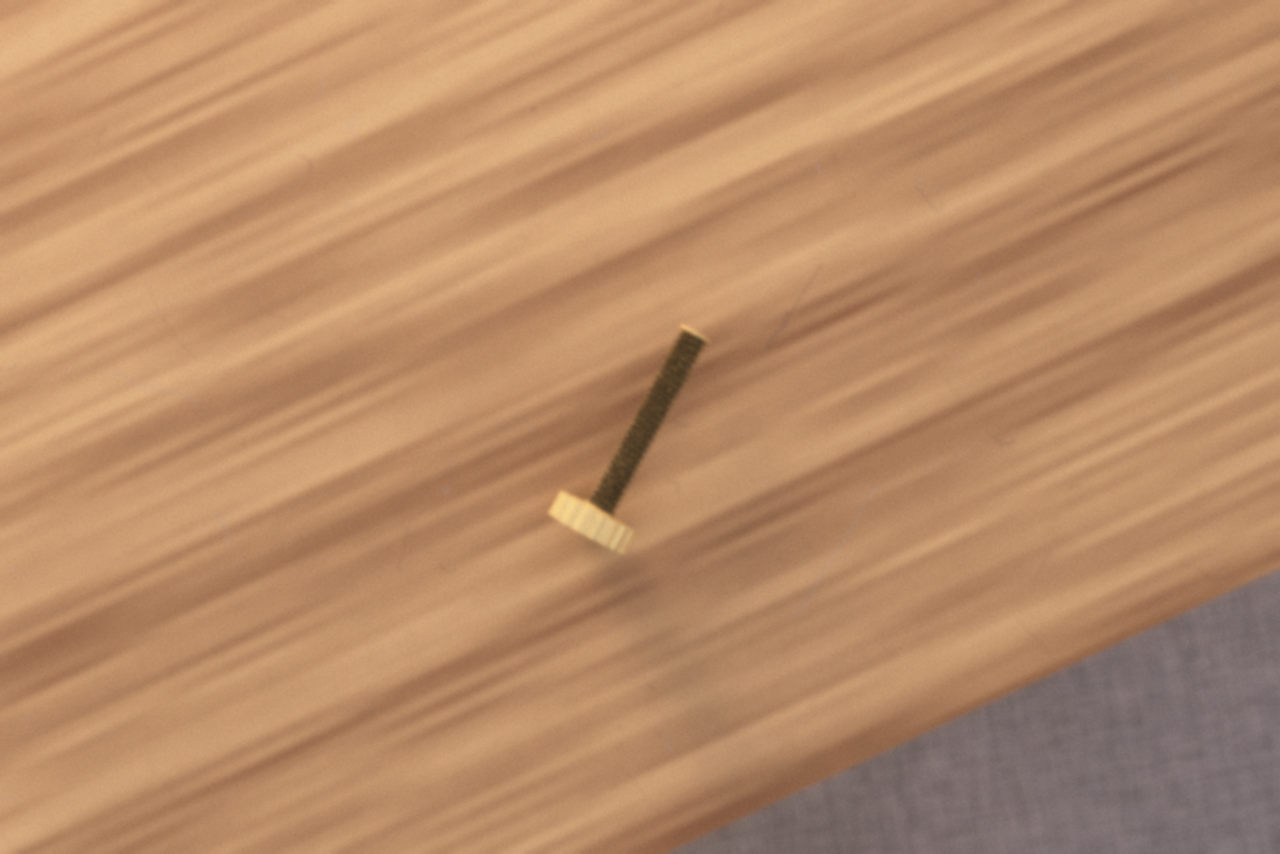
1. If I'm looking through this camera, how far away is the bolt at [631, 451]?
27.6 centimeters.
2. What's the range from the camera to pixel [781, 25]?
28.4 centimeters.
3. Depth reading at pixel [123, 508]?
28.4 centimeters.
